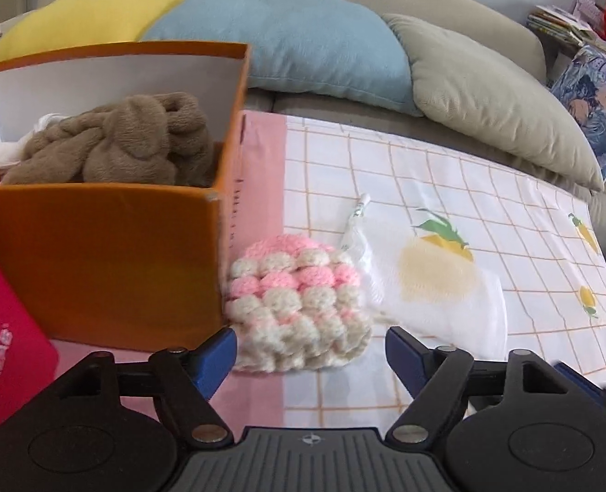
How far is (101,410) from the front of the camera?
6.1 centimetres

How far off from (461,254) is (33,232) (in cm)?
30.9

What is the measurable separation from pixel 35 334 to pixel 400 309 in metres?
0.232

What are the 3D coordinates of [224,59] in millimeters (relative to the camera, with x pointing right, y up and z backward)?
(-66, 156, -251)

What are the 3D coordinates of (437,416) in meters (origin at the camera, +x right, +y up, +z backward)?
(0.029, -0.037, -0.064)

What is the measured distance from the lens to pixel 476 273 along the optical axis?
10.78 inches

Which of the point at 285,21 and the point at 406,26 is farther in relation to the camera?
the point at 406,26

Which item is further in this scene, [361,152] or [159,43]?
[361,152]

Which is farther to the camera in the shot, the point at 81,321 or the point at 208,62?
the point at 208,62

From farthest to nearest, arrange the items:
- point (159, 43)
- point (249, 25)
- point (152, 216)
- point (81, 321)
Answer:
point (249, 25) → point (159, 43) → point (81, 321) → point (152, 216)

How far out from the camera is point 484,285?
266 millimetres

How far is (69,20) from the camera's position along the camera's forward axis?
36.7 centimetres

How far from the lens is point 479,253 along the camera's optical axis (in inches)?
11.61

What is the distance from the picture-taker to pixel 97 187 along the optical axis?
0.096 m

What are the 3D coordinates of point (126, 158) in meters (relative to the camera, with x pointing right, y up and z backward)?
(-0.075, 0.038, -0.130)

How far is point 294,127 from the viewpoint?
37.3 cm

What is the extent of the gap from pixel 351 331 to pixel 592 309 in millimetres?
306

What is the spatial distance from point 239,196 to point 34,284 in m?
0.190

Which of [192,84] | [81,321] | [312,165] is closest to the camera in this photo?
[81,321]

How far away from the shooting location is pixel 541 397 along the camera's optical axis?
0.061 meters

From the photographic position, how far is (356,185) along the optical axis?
1.077 ft

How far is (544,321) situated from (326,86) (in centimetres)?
39.1

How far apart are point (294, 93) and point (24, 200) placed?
436 millimetres
